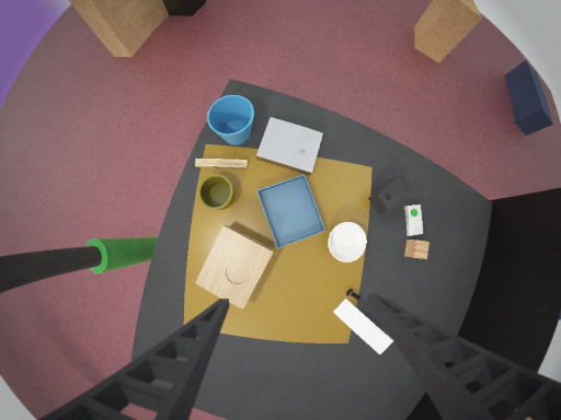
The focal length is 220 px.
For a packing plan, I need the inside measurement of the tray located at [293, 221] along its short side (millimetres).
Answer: 100 mm
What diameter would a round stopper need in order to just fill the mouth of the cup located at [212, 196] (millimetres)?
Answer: 60 mm
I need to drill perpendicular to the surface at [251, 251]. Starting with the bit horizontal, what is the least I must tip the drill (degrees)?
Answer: 90 deg
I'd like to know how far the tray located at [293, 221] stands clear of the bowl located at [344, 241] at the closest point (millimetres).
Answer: 11 mm
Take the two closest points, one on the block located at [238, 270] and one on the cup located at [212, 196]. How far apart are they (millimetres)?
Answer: 32 mm
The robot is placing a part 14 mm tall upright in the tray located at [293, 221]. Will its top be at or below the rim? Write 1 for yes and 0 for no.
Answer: 1
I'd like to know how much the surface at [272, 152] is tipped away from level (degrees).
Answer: 1 deg
